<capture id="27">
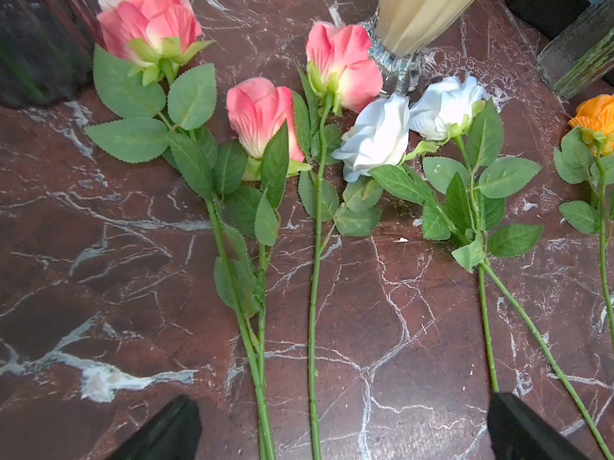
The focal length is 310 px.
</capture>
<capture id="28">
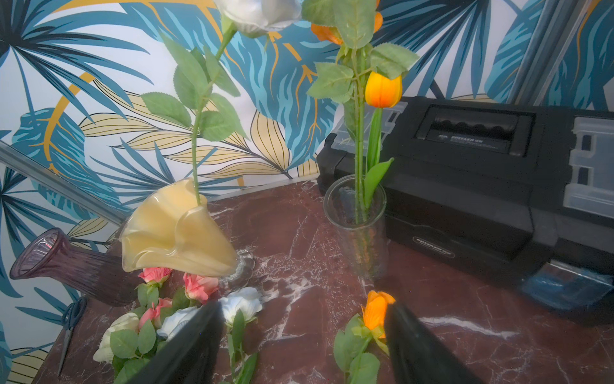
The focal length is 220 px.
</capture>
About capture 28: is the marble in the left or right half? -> right
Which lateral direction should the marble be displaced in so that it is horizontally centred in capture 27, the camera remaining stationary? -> right
